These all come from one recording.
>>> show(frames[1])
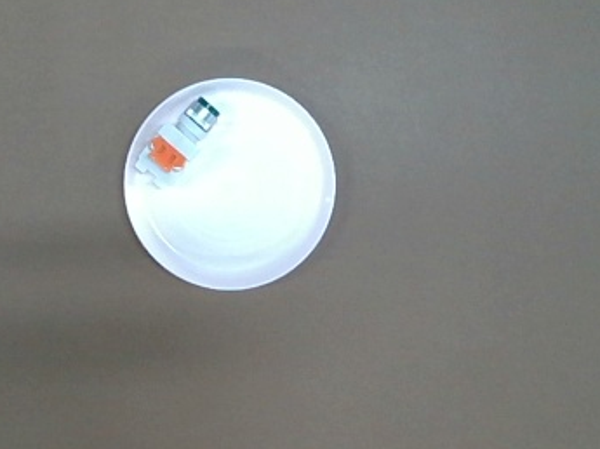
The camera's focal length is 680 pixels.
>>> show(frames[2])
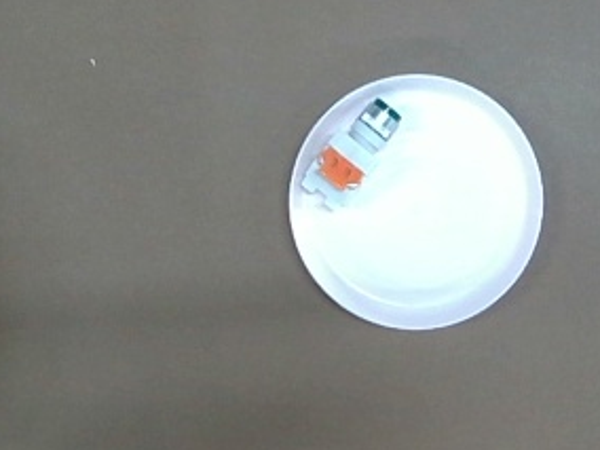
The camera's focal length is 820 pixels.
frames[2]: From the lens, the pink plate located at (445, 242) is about 24 inches away.
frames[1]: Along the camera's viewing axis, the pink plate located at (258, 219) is 24 inches out.
